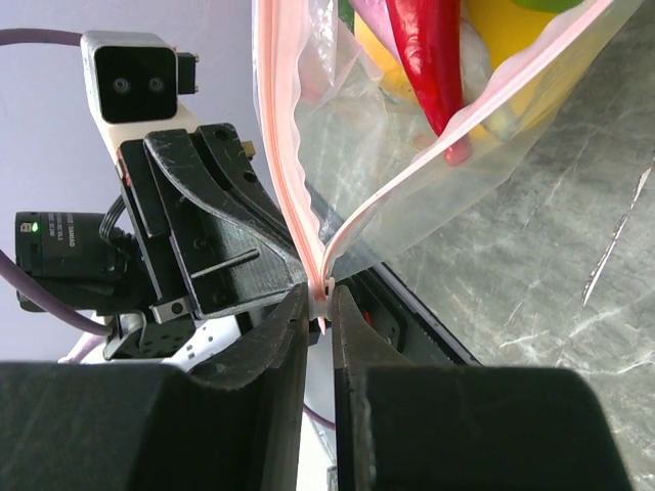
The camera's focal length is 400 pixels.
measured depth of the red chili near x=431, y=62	13cm
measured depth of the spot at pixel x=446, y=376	3cm
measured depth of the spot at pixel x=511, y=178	26cm
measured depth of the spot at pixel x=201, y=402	4cm
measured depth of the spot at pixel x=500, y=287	29cm
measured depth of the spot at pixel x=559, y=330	25cm
